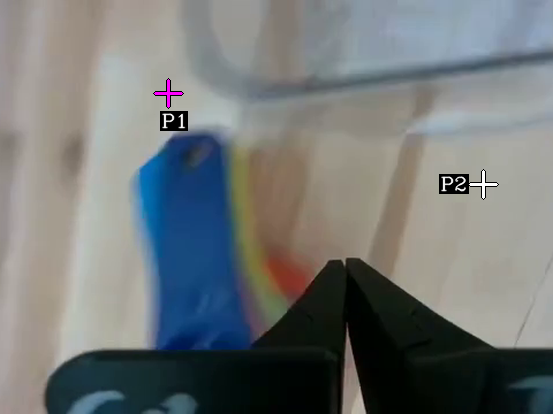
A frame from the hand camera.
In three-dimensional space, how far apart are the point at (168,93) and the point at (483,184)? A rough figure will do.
It comes to 177mm.
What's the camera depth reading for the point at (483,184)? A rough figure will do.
Its depth is about 184mm.
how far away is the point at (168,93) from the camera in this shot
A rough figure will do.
Roughly 214mm from the viewpoint.
